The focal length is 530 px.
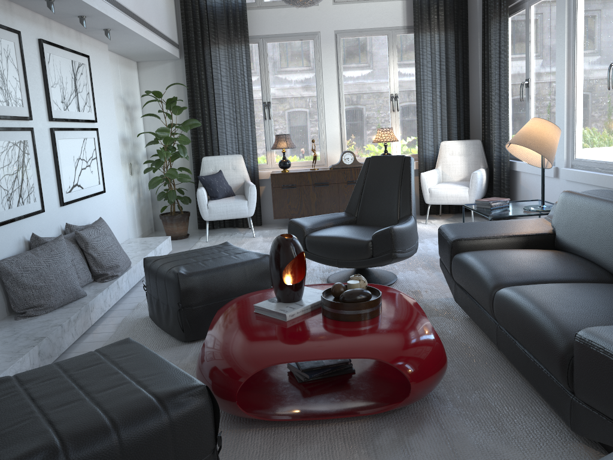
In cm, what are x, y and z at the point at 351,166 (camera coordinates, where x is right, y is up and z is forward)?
(47, 44, 558)

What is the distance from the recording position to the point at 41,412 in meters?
1.35

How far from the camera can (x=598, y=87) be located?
3780mm

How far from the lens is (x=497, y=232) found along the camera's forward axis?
9.66 ft

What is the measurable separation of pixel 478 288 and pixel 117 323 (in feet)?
6.64

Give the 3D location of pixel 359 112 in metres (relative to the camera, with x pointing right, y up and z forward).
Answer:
(0.59, 1.08, 5.94)

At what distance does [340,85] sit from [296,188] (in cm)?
129

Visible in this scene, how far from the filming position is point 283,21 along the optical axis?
577 cm

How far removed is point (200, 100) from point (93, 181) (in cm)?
198

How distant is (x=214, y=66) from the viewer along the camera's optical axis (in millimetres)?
5705

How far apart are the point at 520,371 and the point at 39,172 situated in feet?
9.59

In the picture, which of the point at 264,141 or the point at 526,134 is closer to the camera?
the point at 526,134

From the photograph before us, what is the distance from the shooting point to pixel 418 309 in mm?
2194

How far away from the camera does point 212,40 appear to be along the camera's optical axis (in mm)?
5664

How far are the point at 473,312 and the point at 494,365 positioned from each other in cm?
40

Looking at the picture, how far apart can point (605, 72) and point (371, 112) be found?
2635 millimetres

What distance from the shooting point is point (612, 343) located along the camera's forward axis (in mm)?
1432

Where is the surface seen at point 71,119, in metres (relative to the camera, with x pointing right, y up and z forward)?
(-1.67, 0.63, 3.77)

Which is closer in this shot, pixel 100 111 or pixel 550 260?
pixel 550 260

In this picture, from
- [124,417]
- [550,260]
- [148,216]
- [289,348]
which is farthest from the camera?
[148,216]

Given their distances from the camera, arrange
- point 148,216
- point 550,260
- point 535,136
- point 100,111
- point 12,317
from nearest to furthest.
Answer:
point 550,260 → point 12,317 → point 535,136 → point 100,111 → point 148,216

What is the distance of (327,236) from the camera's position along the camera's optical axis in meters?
3.39

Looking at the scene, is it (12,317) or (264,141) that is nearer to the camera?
(12,317)
